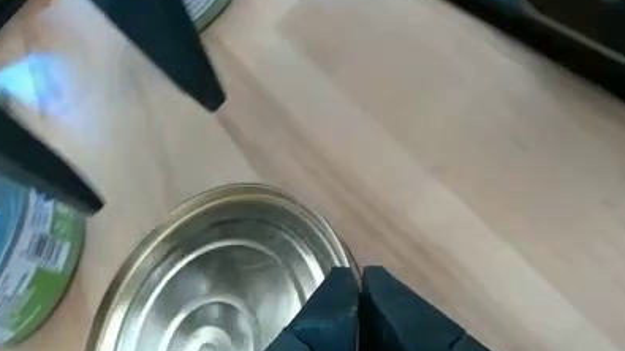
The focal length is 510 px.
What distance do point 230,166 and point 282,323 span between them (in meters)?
0.101

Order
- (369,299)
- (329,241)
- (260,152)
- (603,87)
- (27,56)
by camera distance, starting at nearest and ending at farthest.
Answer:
(369,299) < (329,241) < (603,87) < (260,152) < (27,56)

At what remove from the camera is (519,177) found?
0.478ft

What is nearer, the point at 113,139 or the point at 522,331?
the point at 522,331

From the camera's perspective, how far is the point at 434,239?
15.0 cm

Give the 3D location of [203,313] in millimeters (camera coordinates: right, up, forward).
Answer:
(-29, -36, 132)

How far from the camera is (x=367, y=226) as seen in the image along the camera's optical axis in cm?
16.4

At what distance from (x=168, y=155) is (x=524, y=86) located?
151 millimetres

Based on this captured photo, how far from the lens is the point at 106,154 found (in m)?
0.261

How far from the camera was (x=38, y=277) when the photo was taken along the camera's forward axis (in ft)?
0.714

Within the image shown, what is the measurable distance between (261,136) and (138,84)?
0.341ft

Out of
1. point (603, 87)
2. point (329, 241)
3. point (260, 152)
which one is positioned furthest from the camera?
point (260, 152)

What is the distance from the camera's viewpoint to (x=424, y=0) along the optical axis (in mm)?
195

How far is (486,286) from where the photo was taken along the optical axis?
13.6 centimetres

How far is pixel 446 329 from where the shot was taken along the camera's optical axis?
2.95 inches

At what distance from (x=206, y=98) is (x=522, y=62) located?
102 mm

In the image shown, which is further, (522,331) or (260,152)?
(260,152)

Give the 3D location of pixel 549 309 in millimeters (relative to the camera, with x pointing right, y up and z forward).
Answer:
(59, -34, 126)

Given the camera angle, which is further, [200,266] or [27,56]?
[27,56]

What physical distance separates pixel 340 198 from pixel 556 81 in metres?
0.075

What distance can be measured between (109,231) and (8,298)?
49mm

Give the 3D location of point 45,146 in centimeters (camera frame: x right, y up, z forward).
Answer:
(-7.2, 0.8, 13.7)

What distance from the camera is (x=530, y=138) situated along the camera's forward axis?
14.9cm
